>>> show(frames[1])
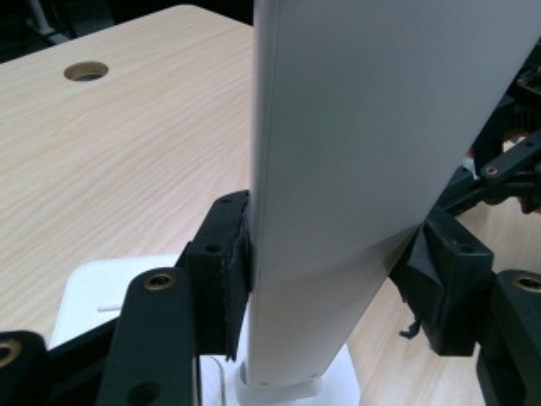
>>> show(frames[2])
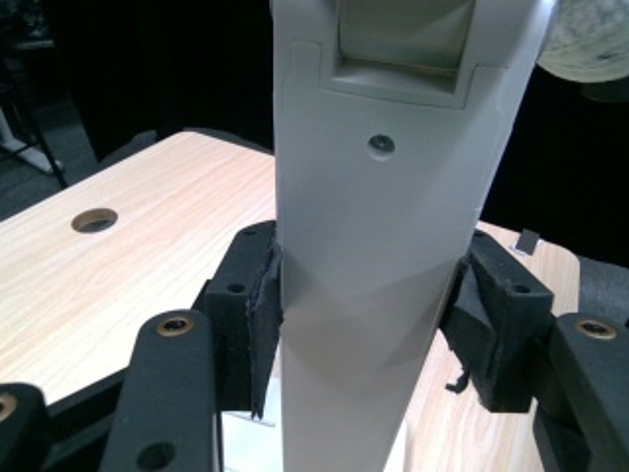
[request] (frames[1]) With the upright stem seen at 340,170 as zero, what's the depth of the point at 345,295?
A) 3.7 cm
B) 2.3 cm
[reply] A)
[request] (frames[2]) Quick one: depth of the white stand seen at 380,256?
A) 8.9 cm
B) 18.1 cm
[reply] A)
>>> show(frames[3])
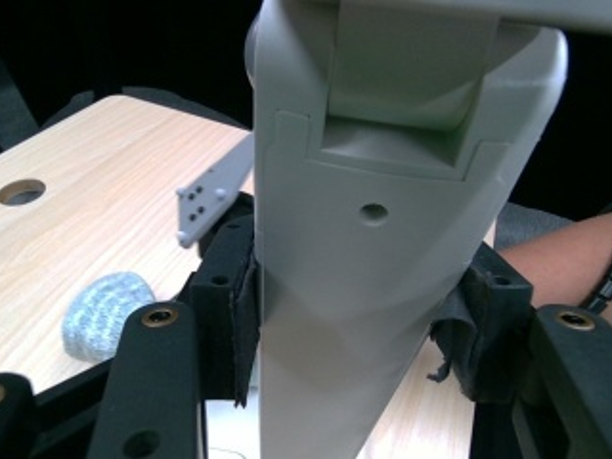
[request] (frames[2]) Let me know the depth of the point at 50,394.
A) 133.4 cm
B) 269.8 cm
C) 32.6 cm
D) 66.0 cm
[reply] C)
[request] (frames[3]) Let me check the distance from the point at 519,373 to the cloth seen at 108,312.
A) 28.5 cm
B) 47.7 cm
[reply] A)
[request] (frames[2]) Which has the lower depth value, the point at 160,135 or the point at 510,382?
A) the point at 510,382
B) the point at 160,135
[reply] A)
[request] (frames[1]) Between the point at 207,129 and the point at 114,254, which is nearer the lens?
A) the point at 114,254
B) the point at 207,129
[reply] A)
